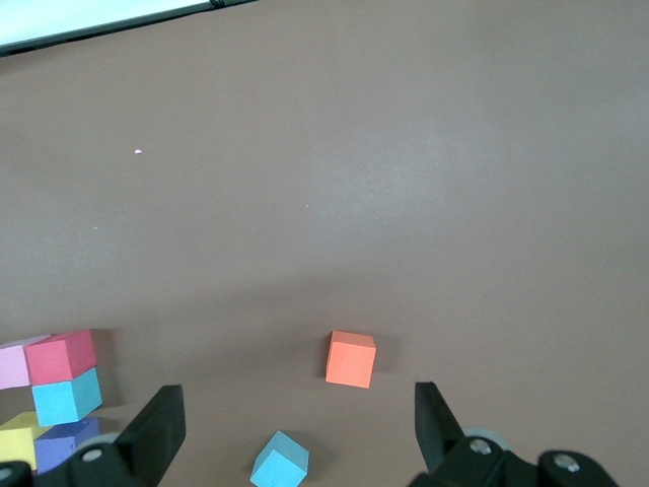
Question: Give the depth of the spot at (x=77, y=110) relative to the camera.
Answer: about 0.598 m

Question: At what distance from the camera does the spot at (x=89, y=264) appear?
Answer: about 0.610 m

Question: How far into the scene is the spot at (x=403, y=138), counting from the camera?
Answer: about 0.591 m

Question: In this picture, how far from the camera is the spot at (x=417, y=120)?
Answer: about 0.589 m

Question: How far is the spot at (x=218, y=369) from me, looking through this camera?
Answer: about 0.615 m

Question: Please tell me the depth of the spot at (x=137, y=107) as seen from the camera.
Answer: about 0.596 m

